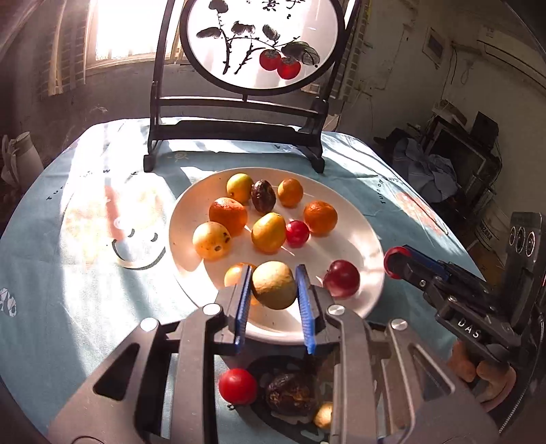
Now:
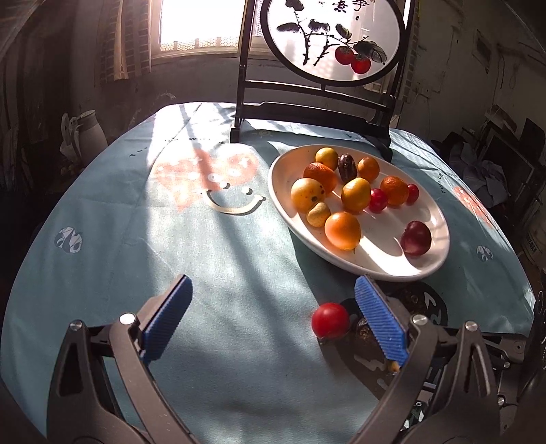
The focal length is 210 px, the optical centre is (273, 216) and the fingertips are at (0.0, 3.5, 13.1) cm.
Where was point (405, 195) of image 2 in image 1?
[332, 222]
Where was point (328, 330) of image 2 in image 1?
[235, 397]
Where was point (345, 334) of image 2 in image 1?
[255, 400]
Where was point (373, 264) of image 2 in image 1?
[289, 319]
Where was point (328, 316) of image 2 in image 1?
[233, 383]
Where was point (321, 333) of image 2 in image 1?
[228, 400]
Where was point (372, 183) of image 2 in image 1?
[296, 208]
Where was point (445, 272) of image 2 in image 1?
[385, 302]
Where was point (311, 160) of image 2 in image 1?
[222, 190]
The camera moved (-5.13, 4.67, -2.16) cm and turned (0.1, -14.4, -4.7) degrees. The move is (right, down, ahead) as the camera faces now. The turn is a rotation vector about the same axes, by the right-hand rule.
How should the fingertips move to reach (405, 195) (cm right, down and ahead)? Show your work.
Same point in image 1: (332, 222)
Lens distortion: too large to triangulate
Estimated depth: about 25.5 cm
Right of the camera: about 18.8 cm
Down from the camera: about -3.1 cm
Offset = (right, down, depth) - fingertips = (18.8, -3.1, 25.5) - (0.0, 3.5, 13.1) = (18.8, -6.6, 12.4) cm
Between the fingers? no
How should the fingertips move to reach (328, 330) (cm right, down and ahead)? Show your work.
Same point in image 1: (235, 397)
Lens distortion: too large to triangulate
Estimated depth: about 13.3 cm
Right of the camera: about 4.0 cm
Down from the camera: about 8.2 cm
Offset = (right, down, depth) - fingertips = (4.0, 8.2, 13.3) - (0.0, 3.5, 13.1) = (4.0, 4.7, 0.2) cm
Between the fingers? no
